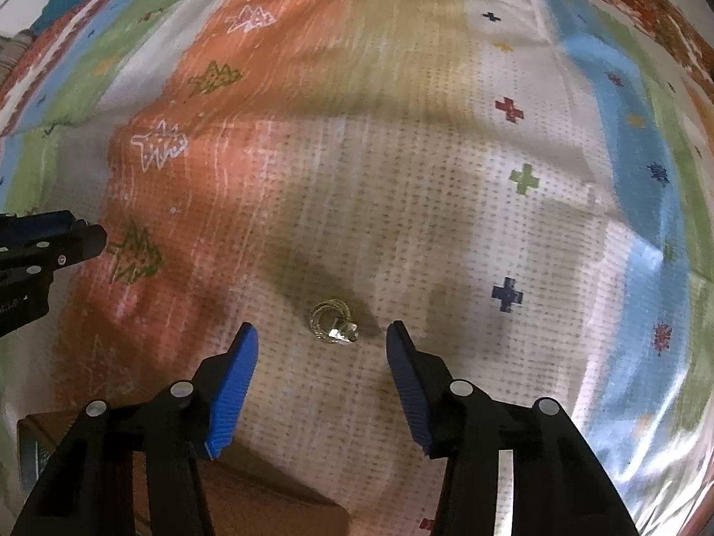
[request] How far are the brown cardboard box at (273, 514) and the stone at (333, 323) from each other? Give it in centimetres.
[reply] 9.4 cm
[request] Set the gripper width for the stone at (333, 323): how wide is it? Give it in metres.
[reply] 0.020 m
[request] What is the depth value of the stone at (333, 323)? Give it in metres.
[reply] 0.129 m
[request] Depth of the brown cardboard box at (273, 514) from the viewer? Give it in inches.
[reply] 3.9 in
